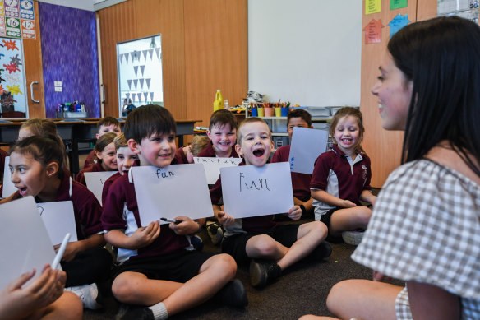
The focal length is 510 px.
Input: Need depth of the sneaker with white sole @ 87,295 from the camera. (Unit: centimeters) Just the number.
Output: 185.8
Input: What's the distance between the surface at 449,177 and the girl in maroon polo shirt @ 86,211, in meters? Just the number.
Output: 1.340
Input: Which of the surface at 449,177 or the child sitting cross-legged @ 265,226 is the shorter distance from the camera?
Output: surface at 449,177
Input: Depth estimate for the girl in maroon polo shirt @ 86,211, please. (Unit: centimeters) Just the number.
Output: 194.0
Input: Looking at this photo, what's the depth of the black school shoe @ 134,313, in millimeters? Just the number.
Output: 1683
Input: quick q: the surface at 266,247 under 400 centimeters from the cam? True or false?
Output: true
